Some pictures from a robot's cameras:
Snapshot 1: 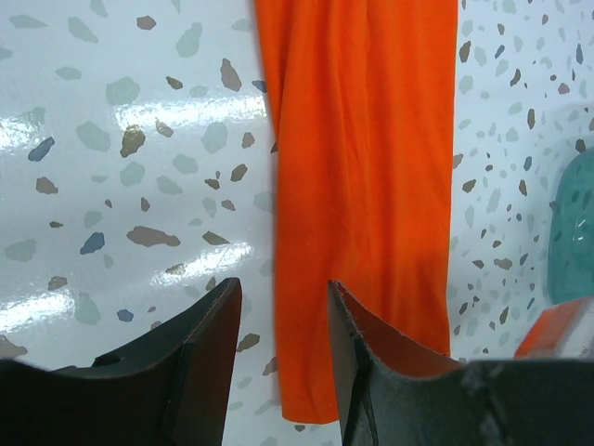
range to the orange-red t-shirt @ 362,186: 27 centimetres.
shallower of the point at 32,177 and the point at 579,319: The point at 579,319.
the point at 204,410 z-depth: 9 centimetres.
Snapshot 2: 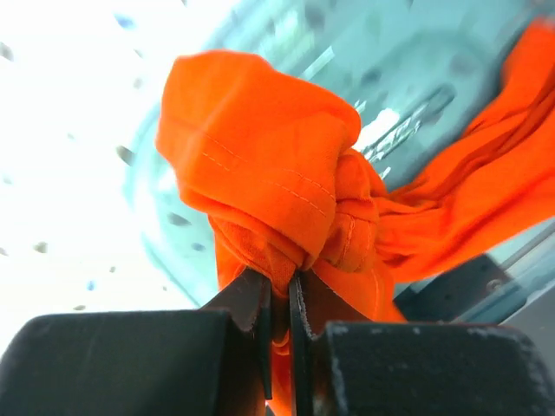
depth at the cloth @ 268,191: 12 centimetres.
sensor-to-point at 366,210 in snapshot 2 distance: 14 centimetres.
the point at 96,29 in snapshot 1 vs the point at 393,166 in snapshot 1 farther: The point at 393,166 in snapshot 1.
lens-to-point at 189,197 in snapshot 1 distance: 23 centimetres.
